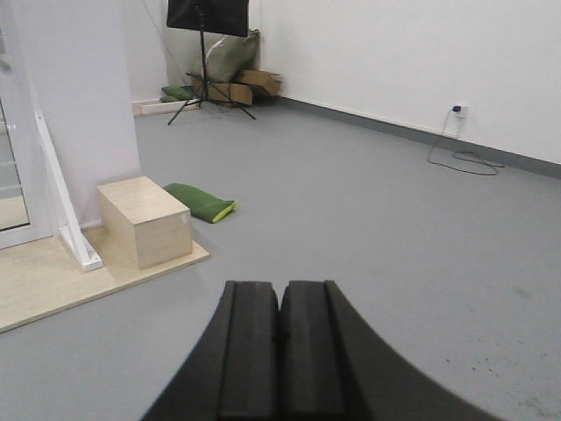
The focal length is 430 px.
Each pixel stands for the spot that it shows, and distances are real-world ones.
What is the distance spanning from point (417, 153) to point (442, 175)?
1.579 feet

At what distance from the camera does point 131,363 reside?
1.320 m

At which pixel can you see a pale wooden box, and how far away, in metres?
(144, 221), 1.692 metres

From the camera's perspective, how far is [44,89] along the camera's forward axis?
5.910 feet

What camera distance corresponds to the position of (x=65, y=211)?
1.762 metres

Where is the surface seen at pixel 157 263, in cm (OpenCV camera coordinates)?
(-50.5, 27.1, 178.0)

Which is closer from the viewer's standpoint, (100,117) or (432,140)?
(100,117)

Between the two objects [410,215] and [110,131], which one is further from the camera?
[410,215]

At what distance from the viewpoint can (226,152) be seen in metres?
3.305

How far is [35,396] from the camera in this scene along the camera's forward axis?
120.6cm

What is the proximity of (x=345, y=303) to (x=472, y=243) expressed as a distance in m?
2.093

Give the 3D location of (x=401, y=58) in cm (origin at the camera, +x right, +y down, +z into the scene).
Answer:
(95.0, -110.5, 348.3)

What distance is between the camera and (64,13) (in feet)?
5.802

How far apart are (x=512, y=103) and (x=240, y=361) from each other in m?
3.276

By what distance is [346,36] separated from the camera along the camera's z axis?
3.860m

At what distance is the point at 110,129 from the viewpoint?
2016mm

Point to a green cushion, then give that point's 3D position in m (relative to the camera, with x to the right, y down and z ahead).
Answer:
(201, 201), at (-0.420, 0.022, 2.286)

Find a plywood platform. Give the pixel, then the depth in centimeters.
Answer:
(45, 280), 168.0 centimeters

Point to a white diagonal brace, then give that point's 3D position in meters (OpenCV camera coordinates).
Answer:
(58,188), at (-0.898, -0.037, 1.770)

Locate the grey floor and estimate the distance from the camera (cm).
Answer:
(368, 238), 205.7 cm

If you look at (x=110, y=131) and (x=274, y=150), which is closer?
(x=110, y=131)

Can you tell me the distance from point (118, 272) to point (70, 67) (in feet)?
2.885

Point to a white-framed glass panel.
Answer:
[10, 175]
